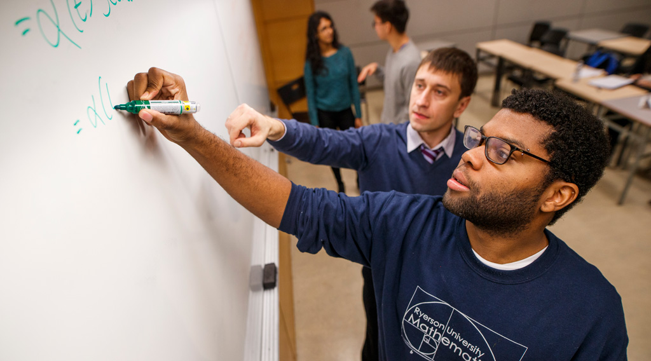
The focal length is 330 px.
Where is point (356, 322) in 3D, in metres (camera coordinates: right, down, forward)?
(0.22, 1.00, 2.31)

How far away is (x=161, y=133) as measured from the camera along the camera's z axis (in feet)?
2.21

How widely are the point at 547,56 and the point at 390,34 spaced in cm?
321

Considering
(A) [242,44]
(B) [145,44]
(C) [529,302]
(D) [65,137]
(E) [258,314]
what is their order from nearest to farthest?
(D) [65,137], (B) [145,44], (C) [529,302], (E) [258,314], (A) [242,44]

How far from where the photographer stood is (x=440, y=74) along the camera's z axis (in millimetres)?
1336

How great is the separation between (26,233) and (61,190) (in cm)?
7

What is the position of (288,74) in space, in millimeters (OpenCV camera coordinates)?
(-506, -1449, 4488)

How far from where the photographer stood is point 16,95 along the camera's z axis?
1.12ft

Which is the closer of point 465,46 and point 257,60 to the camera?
point 257,60

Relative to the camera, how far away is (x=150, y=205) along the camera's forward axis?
574 mm

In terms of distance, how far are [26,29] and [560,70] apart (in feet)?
15.6

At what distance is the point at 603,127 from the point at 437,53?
68 centimetres

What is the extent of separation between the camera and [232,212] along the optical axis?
3.66 feet

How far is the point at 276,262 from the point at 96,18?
3.89ft

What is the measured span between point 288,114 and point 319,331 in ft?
10.1

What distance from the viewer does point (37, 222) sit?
0.35 m

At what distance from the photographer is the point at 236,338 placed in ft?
3.03

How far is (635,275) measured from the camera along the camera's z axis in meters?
2.39

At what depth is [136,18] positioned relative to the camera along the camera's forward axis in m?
0.61

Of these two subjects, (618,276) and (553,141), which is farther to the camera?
(618,276)

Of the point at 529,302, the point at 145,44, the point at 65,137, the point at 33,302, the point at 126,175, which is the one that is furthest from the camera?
the point at 529,302

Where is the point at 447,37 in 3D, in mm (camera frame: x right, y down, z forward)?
(2126, -2503, 5758)

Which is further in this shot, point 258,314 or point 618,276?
point 618,276
